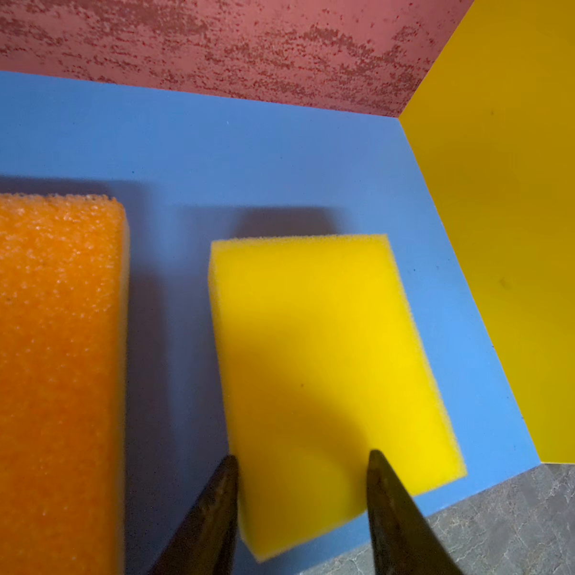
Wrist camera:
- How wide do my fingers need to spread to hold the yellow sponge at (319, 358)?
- about 2.7 inches
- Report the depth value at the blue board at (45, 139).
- about 5.2 inches
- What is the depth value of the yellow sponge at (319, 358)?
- about 4.0 inches
